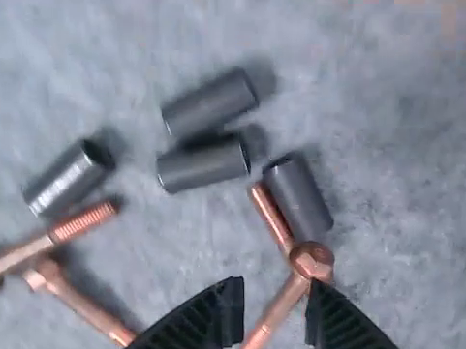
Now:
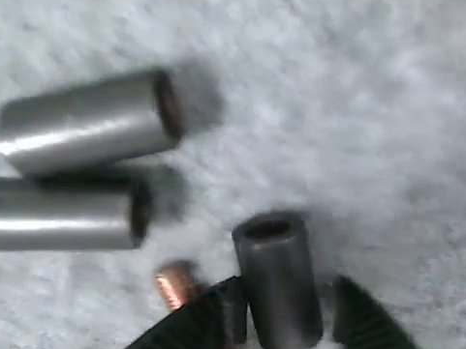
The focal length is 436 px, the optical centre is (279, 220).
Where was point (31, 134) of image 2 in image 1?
[185, 115]
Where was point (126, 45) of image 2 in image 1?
[219, 59]
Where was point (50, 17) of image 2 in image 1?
[176, 55]
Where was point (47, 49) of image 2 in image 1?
[177, 73]
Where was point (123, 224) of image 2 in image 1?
[240, 156]
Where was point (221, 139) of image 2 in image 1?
[281, 100]
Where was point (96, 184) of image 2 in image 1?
[220, 139]
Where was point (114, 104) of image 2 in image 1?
[225, 87]
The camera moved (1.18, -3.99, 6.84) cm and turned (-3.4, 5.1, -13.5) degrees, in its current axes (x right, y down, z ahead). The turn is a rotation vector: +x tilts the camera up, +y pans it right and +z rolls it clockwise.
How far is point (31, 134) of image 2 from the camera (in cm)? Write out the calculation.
Match in image 1: (185, 115)
Lens distortion: small
Corrected for the turn = (185, 115) rotated by (3.4, -5.1, 13.5) degrees = (173, 60)
Disparity in x = 173 - 31 = 142 px
Pixels from centre = 173 - 279 = -106 px
Depth = (focal length × move right - pixels from centre × move ahead) / disparity = (436 × 1.18 - (-106) × 6.84) / 142 = (514.48 - (-725.04)) / 142 = 1239.52 / 142 = 8.7 cm
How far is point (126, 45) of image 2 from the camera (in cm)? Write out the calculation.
Match in image 1: (219, 59)
Lens distortion: small
Corrected for the turn = (219, 59) rotated by (3.4, -5.1, 13.5) degrees = (221, 12)
Disparity in x = 221 - 126 = 95 px
Pixels from centre = 221 - 279 = -58 px
Depth = (focal length × move right - pixels from centre × move ahead) / disparity = (436 × 1.18 - (-58) × 6.84) / 95 = (514.48 - (-396.72)) / 95 = 911.2 / 95 = 9.6 cm
